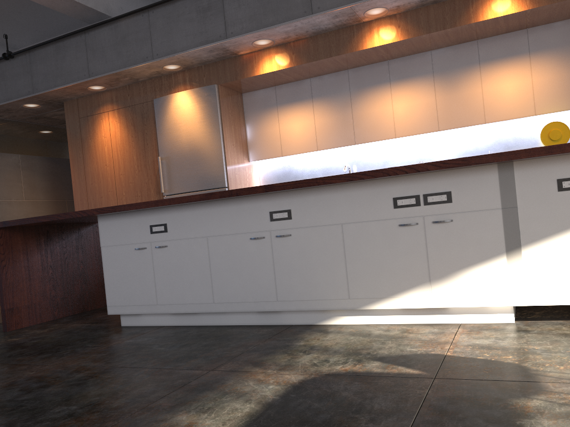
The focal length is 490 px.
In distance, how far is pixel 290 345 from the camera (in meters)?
2.81

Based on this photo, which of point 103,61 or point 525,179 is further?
point 103,61

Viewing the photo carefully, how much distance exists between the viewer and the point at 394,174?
287 cm

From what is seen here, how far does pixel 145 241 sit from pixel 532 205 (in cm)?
272

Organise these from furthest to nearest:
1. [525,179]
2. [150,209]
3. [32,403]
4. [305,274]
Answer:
[150,209] > [305,274] > [525,179] > [32,403]

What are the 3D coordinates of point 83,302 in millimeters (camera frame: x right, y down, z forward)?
(-2278, 800, 5055)

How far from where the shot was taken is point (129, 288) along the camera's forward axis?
387 centimetres

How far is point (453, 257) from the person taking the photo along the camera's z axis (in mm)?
2871

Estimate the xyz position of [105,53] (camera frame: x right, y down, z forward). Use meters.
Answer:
(-2.43, -2.07, 5.97)

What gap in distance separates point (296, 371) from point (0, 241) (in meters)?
3.34

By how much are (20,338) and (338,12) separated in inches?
160

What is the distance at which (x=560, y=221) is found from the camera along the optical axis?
2646 millimetres

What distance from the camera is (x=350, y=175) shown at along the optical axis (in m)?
2.98

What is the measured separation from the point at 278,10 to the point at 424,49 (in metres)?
1.63

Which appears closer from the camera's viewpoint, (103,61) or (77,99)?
(103,61)

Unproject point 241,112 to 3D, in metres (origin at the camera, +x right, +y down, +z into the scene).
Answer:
(-0.83, -1.45, 6.37)

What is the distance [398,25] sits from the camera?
5.03 meters

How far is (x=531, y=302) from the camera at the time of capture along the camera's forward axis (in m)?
2.72

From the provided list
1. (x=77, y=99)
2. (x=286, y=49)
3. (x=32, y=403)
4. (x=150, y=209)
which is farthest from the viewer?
(x=77, y=99)

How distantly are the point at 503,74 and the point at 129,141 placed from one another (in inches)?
182

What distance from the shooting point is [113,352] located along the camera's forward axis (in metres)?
3.10

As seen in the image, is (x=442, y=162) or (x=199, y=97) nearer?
(x=442, y=162)

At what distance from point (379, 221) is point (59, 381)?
1986mm
